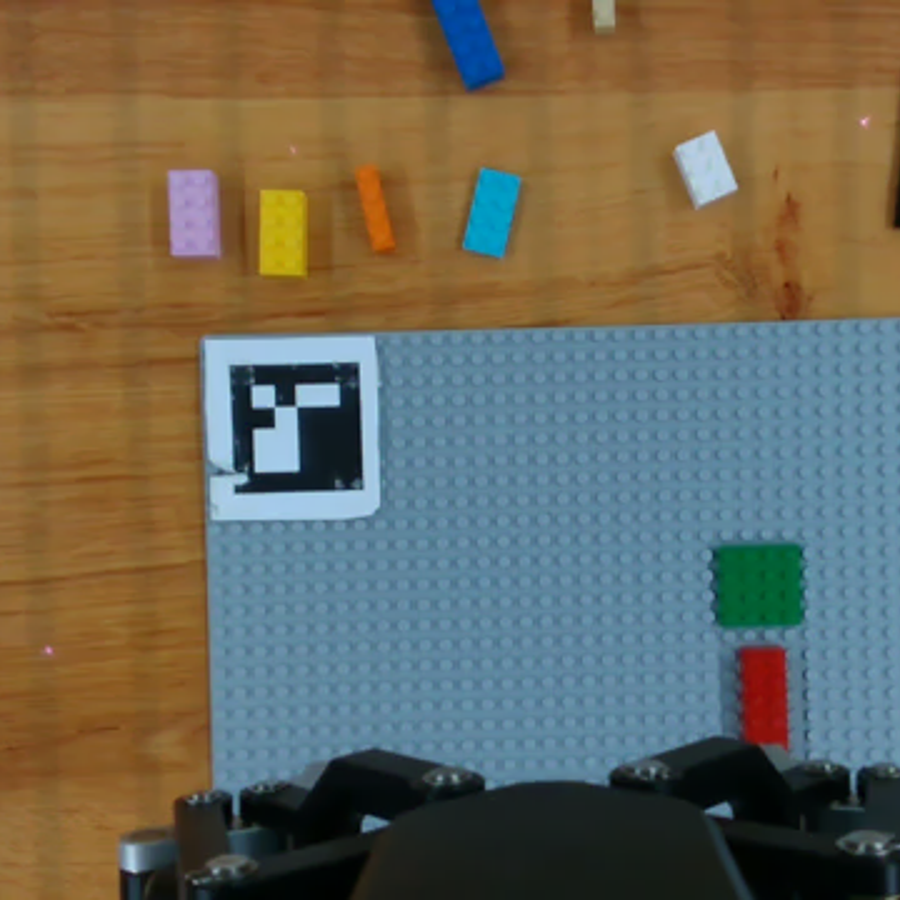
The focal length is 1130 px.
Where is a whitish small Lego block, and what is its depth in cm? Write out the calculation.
Pixel: (703, 163)
Edge pixels: (694, 141), (717, 199)
Size in the image = √((717 − 694)² + (199 − 141)²) = 62 px
Actual size ≈ 2.4 cm
Distance = focal length × actual size / size in the image = 1130 × 2.4 / 62 = 43.7 cm
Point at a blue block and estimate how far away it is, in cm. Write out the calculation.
Pixel: (498, 188)
Edge pixels: (483, 252), (502, 172)
Size in the image = √((502 − 483)² + (252 − 172)²) = 82 px
Actual size ≈ 3.2 cm
Distance = focal length × actual size / size in the image = 1130 × 3.2 / 82 = 44.1 cm
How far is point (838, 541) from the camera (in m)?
0.447
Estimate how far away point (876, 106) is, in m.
0.445
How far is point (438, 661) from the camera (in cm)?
44.3
